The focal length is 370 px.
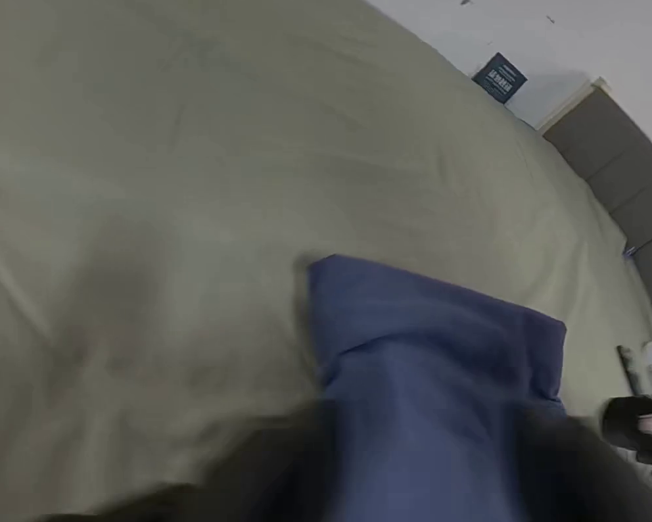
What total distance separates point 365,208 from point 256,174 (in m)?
0.097

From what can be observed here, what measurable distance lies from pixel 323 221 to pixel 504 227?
30.6 cm

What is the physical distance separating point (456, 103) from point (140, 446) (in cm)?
74.7

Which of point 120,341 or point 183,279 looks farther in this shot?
point 183,279

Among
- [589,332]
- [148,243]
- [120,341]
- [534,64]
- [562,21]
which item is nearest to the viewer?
[120,341]

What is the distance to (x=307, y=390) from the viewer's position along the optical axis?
0.191 meters

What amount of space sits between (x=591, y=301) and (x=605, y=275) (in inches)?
7.34

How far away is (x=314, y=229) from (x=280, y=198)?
0.105 ft

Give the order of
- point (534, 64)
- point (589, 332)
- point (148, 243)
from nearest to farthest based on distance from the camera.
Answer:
point (148, 243) → point (589, 332) → point (534, 64)

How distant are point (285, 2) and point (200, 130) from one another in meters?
0.366

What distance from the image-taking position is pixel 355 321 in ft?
0.680

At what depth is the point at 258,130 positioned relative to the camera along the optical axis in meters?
0.286

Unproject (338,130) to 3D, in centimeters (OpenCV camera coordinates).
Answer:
(0.8, -12.7, 35.2)

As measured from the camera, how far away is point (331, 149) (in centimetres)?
32.8

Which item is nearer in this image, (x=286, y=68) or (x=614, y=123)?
(x=286, y=68)

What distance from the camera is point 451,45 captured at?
1022 millimetres

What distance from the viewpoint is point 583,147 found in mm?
1001

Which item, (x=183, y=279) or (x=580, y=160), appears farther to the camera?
(x=580, y=160)

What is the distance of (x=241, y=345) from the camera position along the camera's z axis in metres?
0.187

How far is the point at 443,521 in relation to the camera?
0.113m

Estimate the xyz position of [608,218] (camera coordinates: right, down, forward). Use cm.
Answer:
(80.0, -11.9, 84.7)

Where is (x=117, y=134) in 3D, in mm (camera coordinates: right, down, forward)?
(-136, -75, 210)

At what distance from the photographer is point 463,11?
3.041 feet
